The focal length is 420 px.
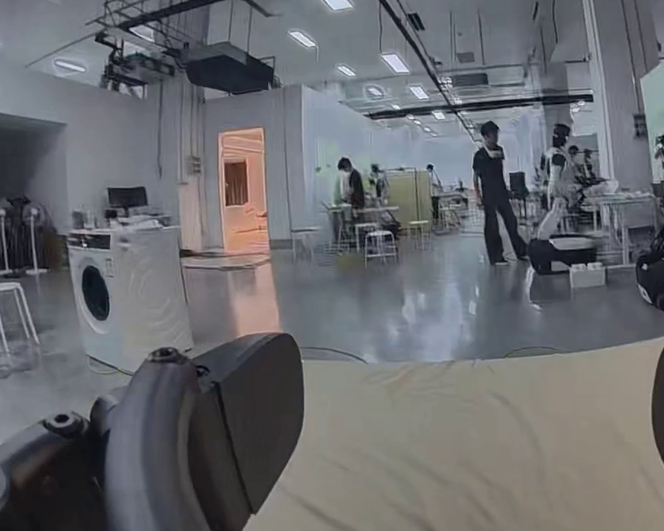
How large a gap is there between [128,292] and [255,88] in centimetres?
592.8

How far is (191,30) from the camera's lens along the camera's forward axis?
22.354 ft

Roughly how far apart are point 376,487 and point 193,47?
7547 millimetres

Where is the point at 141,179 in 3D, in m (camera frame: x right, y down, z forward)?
(-3.625, -1.346, 7.493)

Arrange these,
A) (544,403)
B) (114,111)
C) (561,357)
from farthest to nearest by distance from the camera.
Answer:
1. (114,111)
2. (561,357)
3. (544,403)

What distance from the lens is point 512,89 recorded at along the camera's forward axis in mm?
6840

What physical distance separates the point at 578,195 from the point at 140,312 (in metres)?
4.10

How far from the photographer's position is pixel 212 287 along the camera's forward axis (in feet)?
17.50

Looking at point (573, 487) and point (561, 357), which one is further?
point (561, 357)

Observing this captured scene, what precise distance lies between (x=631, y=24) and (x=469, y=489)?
264.65 inches

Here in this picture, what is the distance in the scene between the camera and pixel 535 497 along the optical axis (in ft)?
1.96

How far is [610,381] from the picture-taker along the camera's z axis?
0.88m

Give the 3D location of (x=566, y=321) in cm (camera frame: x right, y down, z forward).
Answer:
(156.2, 45.8, 260.5)

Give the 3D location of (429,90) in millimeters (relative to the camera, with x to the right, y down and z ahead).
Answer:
(1756, -3309, 7349)

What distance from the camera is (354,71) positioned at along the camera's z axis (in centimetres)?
765.9

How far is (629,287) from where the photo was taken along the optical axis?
294.3cm

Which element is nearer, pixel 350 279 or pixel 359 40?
pixel 350 279

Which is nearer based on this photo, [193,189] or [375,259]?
[375,259]

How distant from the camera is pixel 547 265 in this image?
3.82 m

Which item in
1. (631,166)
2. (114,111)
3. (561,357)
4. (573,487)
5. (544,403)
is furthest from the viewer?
(114,111)

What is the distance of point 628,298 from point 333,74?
22.308 ft

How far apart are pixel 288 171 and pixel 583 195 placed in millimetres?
4941

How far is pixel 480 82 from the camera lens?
6994 mm
